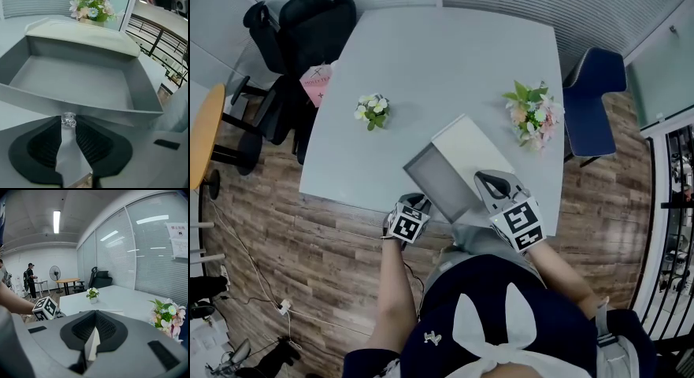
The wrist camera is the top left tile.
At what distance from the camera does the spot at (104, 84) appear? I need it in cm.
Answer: About 18.8 centimeters.
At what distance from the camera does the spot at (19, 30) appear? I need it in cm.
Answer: I'd say 25.1 centimeters.
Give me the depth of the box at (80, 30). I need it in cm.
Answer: 18.7 centimeters.
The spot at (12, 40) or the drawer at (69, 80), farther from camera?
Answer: My answer is the spot at (12, 40).
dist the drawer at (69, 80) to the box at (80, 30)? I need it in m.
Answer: approx 0.133 meters
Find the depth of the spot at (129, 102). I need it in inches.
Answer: Roughly 7.1 inches from the viewpoint.
